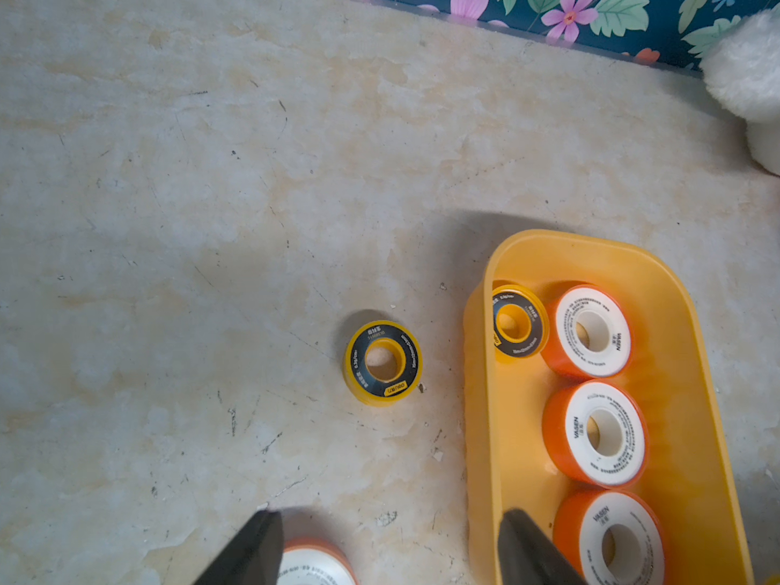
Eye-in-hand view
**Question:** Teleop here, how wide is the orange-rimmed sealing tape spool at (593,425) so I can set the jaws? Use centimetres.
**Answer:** 7.6 centimetres

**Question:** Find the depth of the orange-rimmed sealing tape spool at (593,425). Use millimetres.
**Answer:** 268 millimetres

